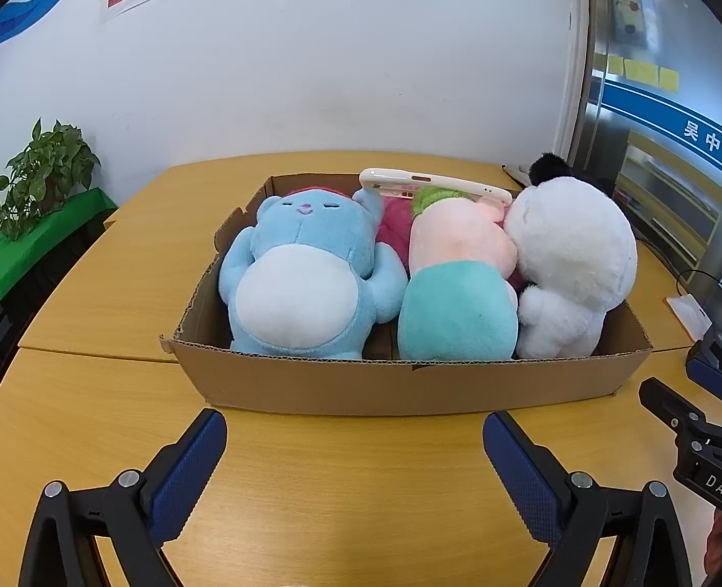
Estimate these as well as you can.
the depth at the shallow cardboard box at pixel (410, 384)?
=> 21.0 centimeters.
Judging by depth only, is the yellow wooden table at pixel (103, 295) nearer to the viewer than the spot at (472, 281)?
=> No.
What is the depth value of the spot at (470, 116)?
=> 81.8 centimeters.
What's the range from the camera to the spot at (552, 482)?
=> 6.1 centimeters.
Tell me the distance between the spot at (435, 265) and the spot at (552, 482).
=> 19.6 centimeters.
